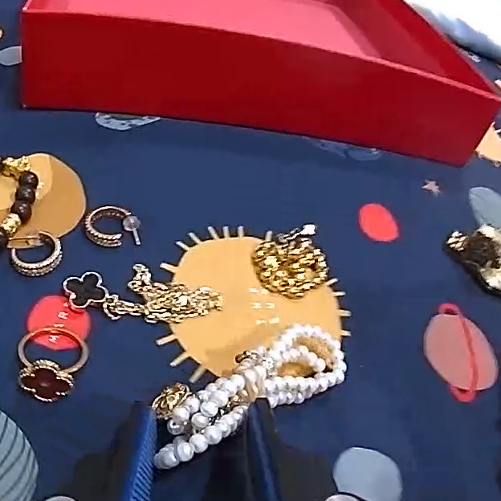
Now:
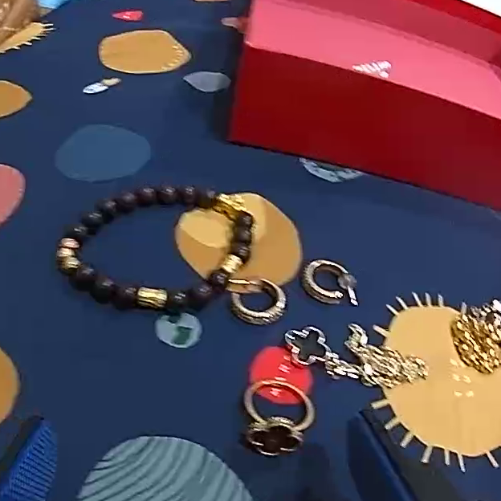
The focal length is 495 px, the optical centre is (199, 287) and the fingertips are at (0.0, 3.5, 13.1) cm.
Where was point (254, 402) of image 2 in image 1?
[26, 349]
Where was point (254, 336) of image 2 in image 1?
[33, 288]
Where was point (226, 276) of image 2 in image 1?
[4, 234]
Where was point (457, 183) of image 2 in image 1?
[268, 116]
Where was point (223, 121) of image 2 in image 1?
[19, 90]
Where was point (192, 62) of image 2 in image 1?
[2, 39]
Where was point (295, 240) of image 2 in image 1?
[80, 191]
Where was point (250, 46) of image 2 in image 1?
[31, 12]
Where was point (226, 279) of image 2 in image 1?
[5, 237]
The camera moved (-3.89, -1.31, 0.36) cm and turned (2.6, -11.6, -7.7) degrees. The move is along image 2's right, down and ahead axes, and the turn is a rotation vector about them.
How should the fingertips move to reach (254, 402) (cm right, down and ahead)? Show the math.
In image 1: (26, 349)
Lens distortion: small
Without the rotation = (26, 349) rotated by (-2.6, 11.6, 7.7) degrees = (124, 352)
Shift in x = 124 - 254 = -130 px
Pixels from centre = 124 - 199 = -75 px
Depth = (focal length · move right - pixels from centre · move ahead) / shift = (495 · (-3.89) - (-75) · 0.36) / (-130) = (-1925.55 - (-27)) / (-130) = -1898.55 / (-130) = 14.6 cm
Right of the camera = (x - centre x) · depth / focal length = (254 - 199) · 14.6 / 495 = 1.6 cm
Down from the camera = (y - centre y) · depth / focal length = (402 - 287) · 14.6 / 495 = 3.4 cm
From the fingertips = (right, down, depth) - fingertips = (1.6, 3.4, 14.6) - (0.0, 3.5, 13.1) = (1.6, -0.1, 1.5) cm
Between the fingers? maybe
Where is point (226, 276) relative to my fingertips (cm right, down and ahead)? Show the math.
In image 1: (4, 234)
Lens distortion: too large to triangulate
Estimated depth ≈ 16.1 cm
Right of the camera = (x - centre x) · depth / focal length = (226 - 199) · 16.1 / 495 = 0.9 cm
Down from the camera = (y - centre y) · depth / focal length = (276 - 287) · 16.1 / 495 = -0.4 cm
From the fingertips = (right, down, depth) - fingertips = (0.9, -0.4, 16.1) - (0.0, 3.5, 13.1) = (0.9, -3.9, 3.0) cm
Between the fingers? no
